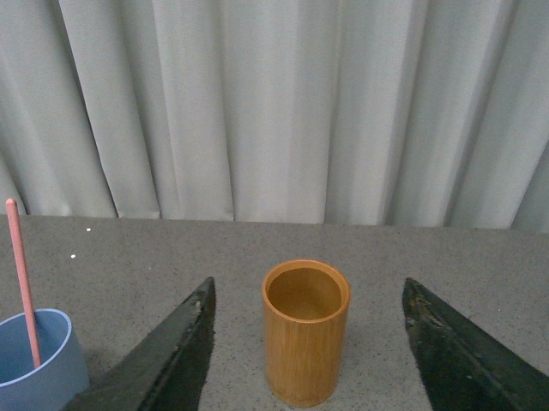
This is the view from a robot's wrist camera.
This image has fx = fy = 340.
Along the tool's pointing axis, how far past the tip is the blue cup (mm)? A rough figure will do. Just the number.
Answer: 84
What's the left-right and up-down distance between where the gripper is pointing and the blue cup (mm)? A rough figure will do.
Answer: 190 left, 188 down
